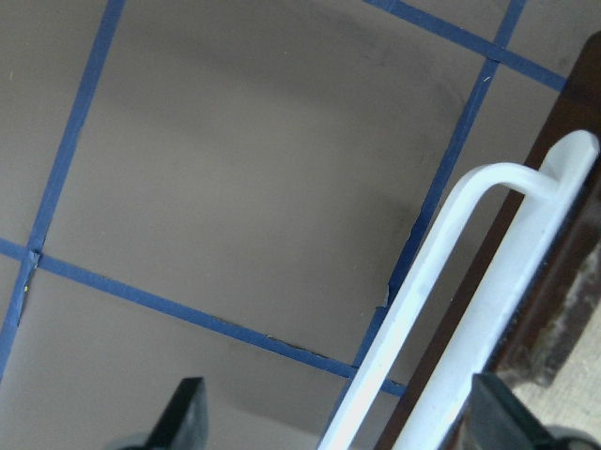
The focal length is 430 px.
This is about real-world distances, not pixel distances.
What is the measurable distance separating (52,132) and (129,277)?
0.108m

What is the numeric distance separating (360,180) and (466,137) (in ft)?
0.261

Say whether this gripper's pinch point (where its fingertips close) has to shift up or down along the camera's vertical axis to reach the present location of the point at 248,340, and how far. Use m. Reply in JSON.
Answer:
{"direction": "down", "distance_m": 0.025}

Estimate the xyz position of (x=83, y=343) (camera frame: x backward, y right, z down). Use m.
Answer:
(-0.305, -0.157, 0.086)

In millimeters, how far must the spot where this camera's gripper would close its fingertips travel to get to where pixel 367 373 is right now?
18

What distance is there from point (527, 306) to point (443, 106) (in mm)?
187

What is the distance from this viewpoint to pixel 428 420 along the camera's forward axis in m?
0.165

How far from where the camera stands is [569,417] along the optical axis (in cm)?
19.8

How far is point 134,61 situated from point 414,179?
20.2 centimetres

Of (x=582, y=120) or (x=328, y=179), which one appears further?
(x=328, y=179)

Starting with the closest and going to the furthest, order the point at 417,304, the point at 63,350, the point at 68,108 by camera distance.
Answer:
the point at 417,304 → the point at 68,108 → the point at 63,350

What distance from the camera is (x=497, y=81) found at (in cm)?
29.7

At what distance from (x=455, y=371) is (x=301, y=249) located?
0.526 feet

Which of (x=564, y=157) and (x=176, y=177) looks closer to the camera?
(x=564, y=157)

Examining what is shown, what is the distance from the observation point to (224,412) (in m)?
0.320

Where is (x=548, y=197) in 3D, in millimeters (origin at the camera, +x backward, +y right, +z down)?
(-153, 86, -9)

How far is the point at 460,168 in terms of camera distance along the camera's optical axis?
0.999 feet

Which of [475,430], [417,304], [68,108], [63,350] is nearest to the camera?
[475,430]

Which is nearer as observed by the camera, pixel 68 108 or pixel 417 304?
pixel 417 304

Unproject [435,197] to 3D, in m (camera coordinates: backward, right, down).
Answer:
(-0.306, 0.091, -0.018)

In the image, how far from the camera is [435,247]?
6.46 inches

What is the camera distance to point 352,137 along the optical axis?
0.972 feet

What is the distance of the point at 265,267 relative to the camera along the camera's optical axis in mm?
306

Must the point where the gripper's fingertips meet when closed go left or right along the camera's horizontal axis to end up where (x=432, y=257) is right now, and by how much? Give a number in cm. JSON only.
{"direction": "right", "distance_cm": 3.7}

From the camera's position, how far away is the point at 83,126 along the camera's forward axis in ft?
0.931

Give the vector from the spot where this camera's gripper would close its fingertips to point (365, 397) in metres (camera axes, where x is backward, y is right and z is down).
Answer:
(-0.012, 0.013, 0.009)

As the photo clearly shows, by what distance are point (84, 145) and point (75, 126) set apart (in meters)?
0.014
